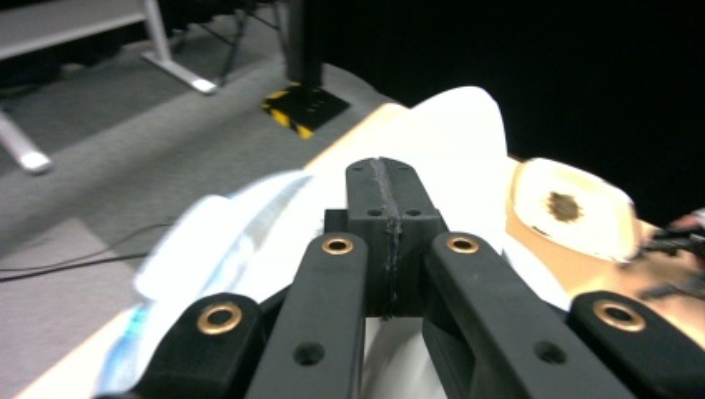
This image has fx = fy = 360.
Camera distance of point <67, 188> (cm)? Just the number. 131.9
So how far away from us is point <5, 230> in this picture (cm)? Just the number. 117.8
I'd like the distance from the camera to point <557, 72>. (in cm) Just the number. 105.9
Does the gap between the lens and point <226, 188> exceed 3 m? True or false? false
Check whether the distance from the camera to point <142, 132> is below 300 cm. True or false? true
